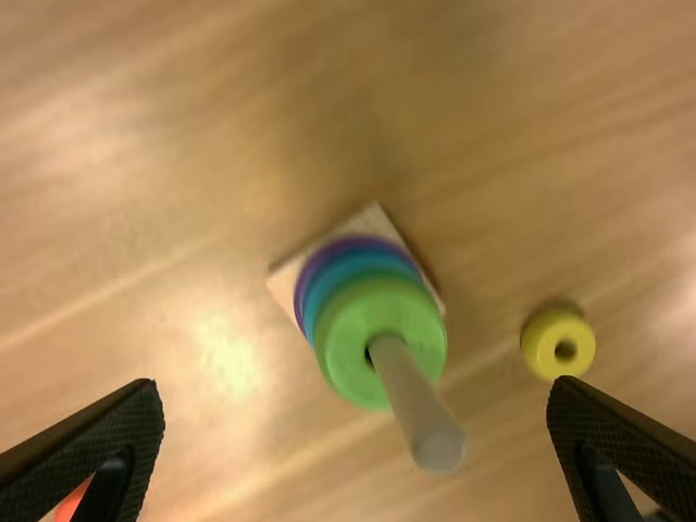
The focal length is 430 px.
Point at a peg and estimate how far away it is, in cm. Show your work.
Location: (415, 408)
Opposite edges: (394, 413), (436, 395)
Size in pixels = sqrt((436 - 394)^2 + (413 - 395)^2) = 46 px
Physical size ≈ 1.3 cm
Depth = focal length * physical size / size in pixels = 430 * 1.3 / 46 = 12.2 cm
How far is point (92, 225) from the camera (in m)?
0.258
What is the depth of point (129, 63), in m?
0.247
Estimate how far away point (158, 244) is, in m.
0.264
